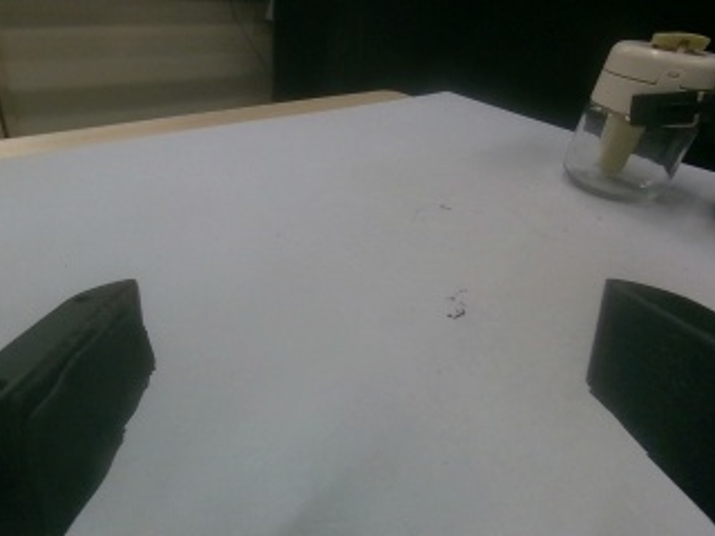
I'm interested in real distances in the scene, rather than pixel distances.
The spot at pixel <12, 48> and the spot at pixel <188, 79> are 50.3cm apart.
The spot at pixel <702, 56> is at a depth of 37.4cm.
Comparing the spot at pixel <537, 318> and the spot at pixel <12, 48>, the smaller distance from the camera belongs to the spot at pixel <537, 318>.
The spot at pixel <307, 365> sits 21.1cm from the camera.
The distance of the spot at pixel <481, 255> from the spot at pixel <702, 56> is about 23.4cm.
